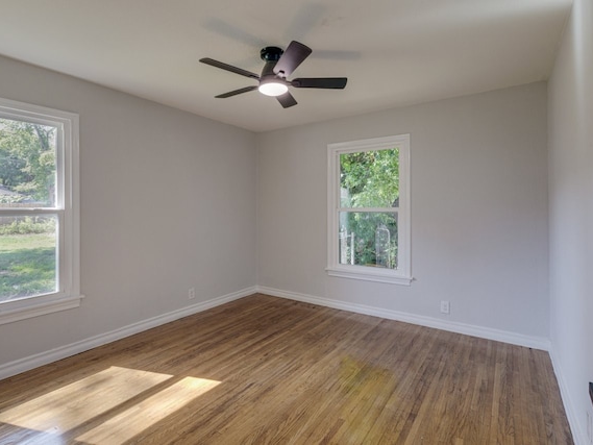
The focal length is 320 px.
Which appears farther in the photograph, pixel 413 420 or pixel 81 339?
pixel 81 339

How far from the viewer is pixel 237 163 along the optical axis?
483 cm

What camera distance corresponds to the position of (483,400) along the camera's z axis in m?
2.33

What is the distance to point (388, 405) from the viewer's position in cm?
228

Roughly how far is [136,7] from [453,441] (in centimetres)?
327

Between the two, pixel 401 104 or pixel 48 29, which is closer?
pixel 48 29

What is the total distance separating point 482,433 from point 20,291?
363 cm

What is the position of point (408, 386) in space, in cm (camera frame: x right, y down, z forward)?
(87, 127, 253)

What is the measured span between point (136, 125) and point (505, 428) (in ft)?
13.5

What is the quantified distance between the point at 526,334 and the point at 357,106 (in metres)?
3.00

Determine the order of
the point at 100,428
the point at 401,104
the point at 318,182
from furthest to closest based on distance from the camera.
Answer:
1. the point at 318,182
2. the point at 401,104
3. the point at 100,428

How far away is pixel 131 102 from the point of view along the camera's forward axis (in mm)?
3474

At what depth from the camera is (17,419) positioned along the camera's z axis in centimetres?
211

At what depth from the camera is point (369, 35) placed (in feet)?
7.64

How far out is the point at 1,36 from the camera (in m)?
2.31

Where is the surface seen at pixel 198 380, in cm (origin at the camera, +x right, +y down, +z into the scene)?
(-78, 127, 260)

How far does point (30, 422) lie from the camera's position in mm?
2085

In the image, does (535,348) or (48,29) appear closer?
(48,29)

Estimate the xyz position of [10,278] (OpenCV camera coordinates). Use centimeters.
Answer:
(-236, 47, 268)

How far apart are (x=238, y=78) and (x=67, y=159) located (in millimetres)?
1739

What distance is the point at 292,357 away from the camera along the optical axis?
9.86 ft

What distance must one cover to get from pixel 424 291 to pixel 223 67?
3.13 meters

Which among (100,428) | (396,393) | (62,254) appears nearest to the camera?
(100,428)
